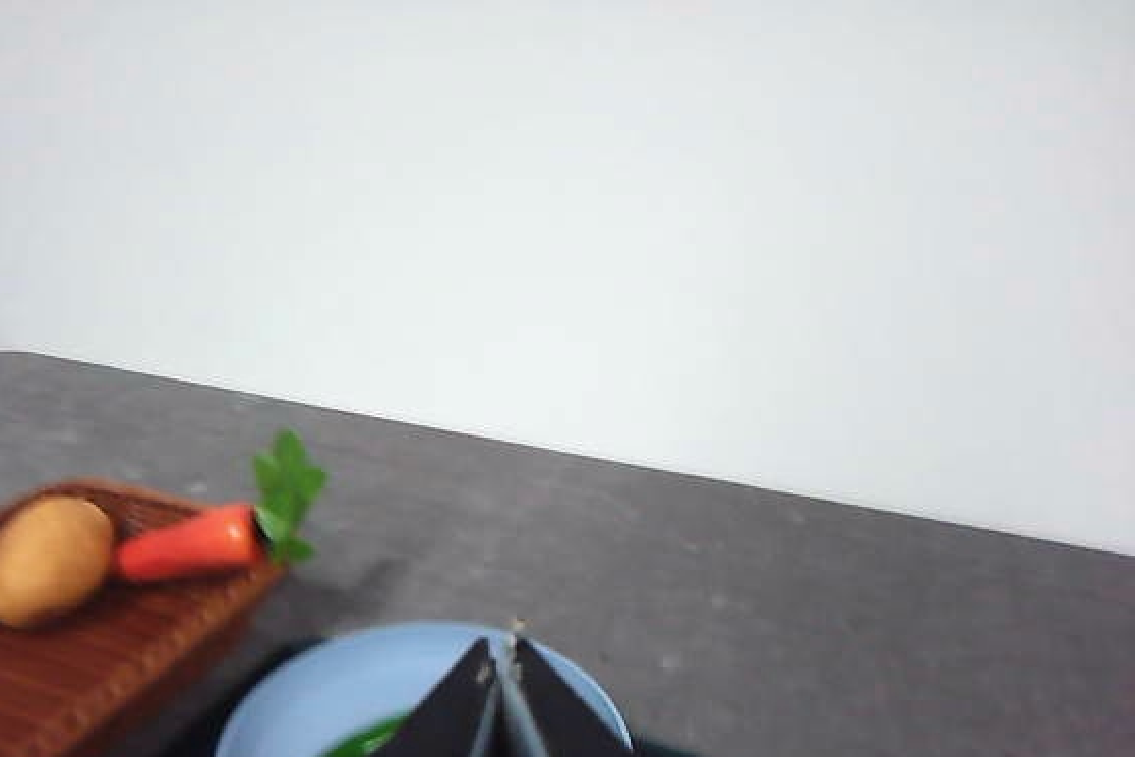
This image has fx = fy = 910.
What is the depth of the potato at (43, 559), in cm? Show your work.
Physical size ≈ 6.3 cm
Endpoints: (4, 525), (88, 599)
Size in the image = sqrt((88 - 4)^2 + (599 - 525)^2) = 112 px
Distance from the camera = focal length * physical size / size in the image = 910 * 6.3 / 112 = 51.2 cm
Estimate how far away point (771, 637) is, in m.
0.58
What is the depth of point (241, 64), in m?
0.77
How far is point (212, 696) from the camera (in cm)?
51.5
